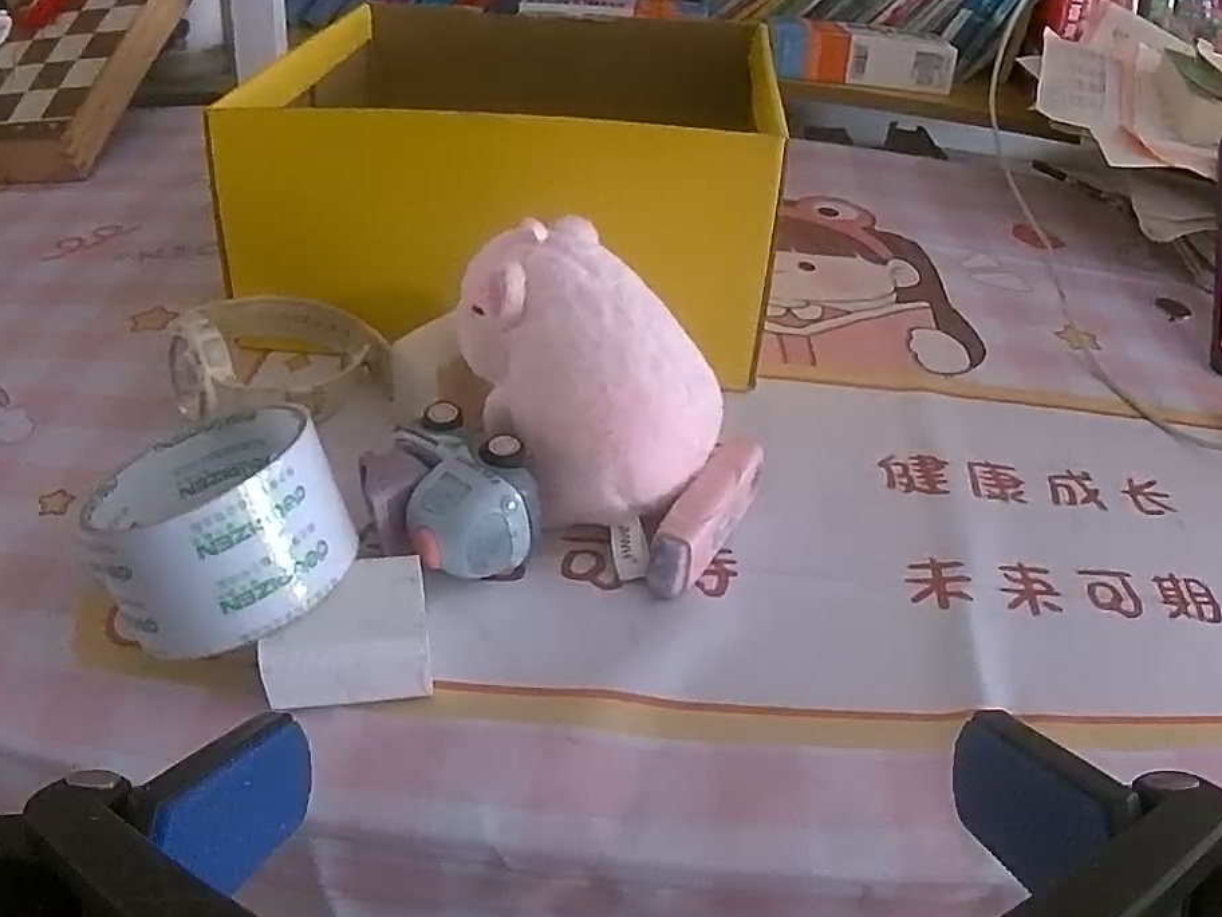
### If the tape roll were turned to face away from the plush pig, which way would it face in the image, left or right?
Left

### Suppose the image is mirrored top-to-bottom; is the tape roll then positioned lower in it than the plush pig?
No

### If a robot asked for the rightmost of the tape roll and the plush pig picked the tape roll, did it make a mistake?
Yes

